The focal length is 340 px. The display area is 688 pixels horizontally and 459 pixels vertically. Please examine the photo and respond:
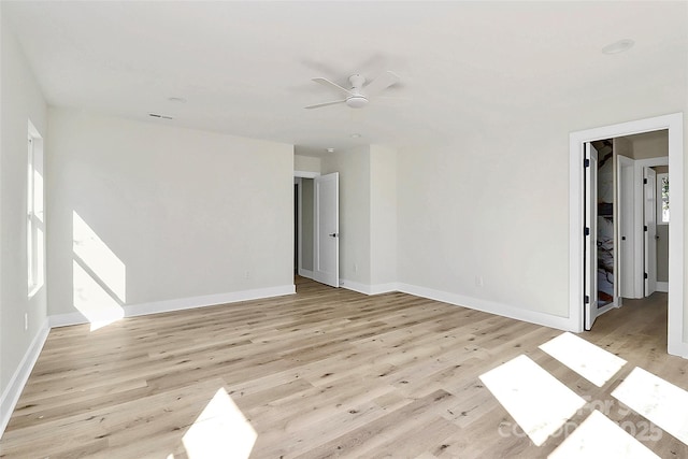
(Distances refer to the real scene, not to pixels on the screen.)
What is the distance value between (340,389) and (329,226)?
425 centimetres

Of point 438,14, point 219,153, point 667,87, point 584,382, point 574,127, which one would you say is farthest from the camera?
point 219,153

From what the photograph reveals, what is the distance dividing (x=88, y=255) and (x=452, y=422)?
447cm

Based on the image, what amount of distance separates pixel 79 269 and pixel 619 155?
759 cm

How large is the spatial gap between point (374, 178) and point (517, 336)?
10.8 feet

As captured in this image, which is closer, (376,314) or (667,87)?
(667,87)

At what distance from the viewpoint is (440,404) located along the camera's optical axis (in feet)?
7.67

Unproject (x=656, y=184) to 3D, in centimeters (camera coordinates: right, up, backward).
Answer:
(561, 81, -615)

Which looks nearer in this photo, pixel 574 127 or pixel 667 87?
pixel 667 87

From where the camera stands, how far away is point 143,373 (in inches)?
112

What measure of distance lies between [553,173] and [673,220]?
48.4 inches

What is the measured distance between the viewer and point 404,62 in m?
2.81

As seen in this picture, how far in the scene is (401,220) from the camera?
614 centimetres

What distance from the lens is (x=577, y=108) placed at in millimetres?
3869

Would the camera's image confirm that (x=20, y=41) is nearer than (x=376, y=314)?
Yes

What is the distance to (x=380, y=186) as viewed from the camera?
6.00 meters

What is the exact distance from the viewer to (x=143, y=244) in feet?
15.1

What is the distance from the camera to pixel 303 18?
2199 mm

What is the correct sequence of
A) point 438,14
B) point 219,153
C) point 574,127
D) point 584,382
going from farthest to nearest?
1. point 219,153
2. point 574,127
3. point 584,382
4. point 438,14

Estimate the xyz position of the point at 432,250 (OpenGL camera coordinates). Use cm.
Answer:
(146, -35, -562)

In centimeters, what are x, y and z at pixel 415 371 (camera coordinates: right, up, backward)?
(60, -118, -285)

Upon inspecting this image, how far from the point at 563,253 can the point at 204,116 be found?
4653 millimetres

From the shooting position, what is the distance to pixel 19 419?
2.17 meters
